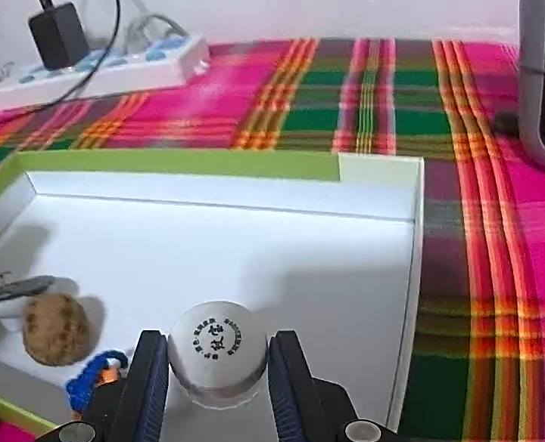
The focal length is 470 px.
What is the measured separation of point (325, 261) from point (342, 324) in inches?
1.40

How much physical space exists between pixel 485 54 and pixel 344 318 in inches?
12.81

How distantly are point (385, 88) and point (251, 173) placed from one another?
170 millimetres

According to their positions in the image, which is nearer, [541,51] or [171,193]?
[541,51]

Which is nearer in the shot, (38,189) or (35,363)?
(35,363)

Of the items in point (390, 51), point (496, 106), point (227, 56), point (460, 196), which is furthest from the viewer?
point (227, 56)

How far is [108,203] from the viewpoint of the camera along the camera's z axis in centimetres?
26.1

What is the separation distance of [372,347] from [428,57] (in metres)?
0.307

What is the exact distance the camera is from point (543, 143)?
21.6cm

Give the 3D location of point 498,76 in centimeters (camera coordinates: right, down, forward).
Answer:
(18.8, -11.7, 33.8)

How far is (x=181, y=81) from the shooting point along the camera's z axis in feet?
1.297

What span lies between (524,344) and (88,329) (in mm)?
173

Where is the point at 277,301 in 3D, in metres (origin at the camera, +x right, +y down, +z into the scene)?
(0.002, 0.033, 0.190)

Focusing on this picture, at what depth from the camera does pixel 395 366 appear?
0.518 ft

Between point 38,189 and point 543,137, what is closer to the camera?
point 543,137

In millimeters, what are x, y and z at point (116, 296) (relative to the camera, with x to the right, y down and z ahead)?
(-71, 35, 203)

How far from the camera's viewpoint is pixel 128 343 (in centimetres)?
18.1

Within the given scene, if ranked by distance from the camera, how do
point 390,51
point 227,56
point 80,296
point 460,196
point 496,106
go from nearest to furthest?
1. point 80,296
2. point 460,196
3. point 496,106
4. point 390,51
5. point 227,56

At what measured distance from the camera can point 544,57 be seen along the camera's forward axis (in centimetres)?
19.3

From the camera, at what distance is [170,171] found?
9.34 inches

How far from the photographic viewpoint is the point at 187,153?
8.92 inches

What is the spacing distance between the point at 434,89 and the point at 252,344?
28.0 centimetres

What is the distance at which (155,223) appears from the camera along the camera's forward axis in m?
0.241
